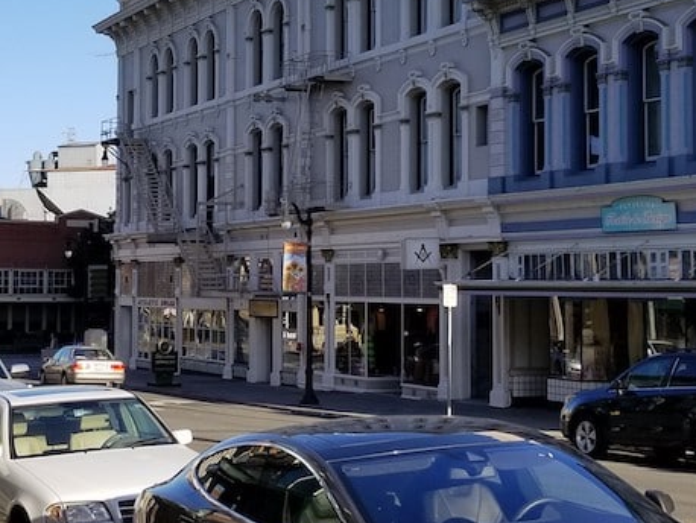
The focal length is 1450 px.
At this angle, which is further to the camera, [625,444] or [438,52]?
[438,52]

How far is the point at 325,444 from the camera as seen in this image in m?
7.52

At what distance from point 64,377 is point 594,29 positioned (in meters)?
17.4

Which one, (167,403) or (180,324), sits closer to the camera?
(167,403)

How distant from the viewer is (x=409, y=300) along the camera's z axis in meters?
37.2

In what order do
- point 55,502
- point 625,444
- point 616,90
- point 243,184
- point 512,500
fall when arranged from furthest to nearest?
point 243,184, point 616,90, point 625,444, point 55,502, point 512,500

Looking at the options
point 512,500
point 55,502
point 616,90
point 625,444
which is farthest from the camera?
point 616,90

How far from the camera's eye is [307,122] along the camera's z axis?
41.4 m

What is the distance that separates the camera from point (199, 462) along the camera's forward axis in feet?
28.3

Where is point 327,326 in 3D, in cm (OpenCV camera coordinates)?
(-59, 184, 4156)

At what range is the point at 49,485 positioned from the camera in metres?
11.1

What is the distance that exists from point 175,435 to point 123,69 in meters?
45.7

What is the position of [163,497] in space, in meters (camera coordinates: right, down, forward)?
(-1.10, 1.40, 8.67)

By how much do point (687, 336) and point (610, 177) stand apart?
3799 mm

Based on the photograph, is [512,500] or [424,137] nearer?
[512,500]

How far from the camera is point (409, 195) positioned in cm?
3674

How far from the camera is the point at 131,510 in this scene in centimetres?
1095

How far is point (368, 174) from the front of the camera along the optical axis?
1550 inches

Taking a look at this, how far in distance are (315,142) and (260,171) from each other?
4.44 meters

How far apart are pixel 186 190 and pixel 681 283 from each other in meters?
27.5

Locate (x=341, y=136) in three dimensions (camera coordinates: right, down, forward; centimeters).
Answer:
(-19, -352, 4071)

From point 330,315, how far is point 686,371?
21188mm

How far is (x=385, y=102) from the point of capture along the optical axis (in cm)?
3787
